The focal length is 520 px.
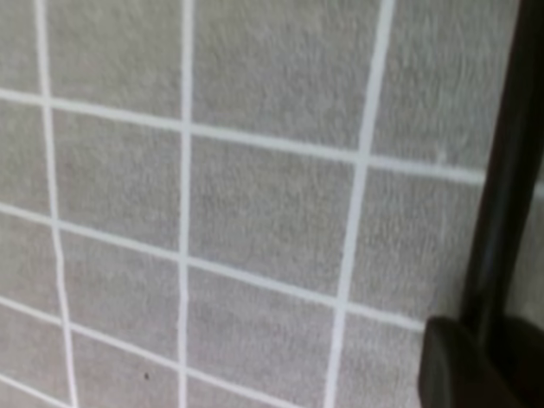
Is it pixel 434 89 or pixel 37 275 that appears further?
pixel 37 275

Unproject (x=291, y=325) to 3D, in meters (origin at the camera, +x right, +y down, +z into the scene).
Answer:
(0.006, 0.038, 0.163)

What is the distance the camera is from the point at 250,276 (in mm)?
164

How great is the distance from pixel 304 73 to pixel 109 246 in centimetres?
9.4

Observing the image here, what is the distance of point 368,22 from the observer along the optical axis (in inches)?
5.05

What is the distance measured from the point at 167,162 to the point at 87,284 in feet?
0.21

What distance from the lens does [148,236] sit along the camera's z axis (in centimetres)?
17.6

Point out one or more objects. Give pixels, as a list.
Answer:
- pen (505, 170)

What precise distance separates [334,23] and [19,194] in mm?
132

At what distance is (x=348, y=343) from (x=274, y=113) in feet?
0.23

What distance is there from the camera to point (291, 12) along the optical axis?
135mm

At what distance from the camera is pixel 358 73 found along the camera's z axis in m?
0.13

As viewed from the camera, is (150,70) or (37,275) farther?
(37,275)

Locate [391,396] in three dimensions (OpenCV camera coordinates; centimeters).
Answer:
(3.5, 5.7, 15.6)

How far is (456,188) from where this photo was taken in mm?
132

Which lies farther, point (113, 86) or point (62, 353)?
point (62, 353)

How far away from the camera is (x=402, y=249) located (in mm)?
142

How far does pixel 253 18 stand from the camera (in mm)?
139
